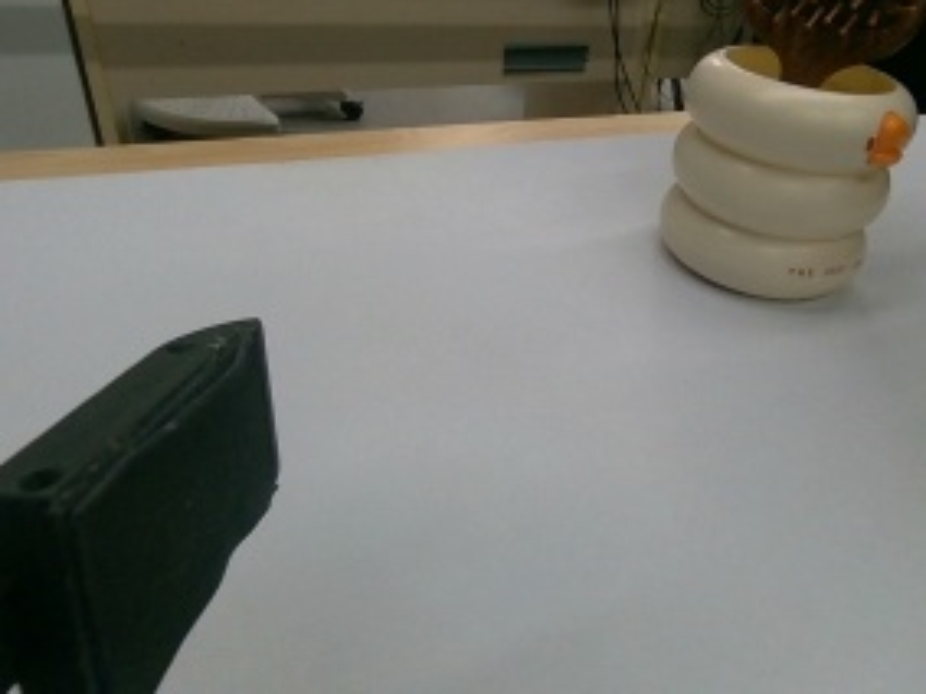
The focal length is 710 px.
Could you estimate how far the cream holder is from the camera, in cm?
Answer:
29.3 centimetres
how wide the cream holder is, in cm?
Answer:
9.4 centimetres
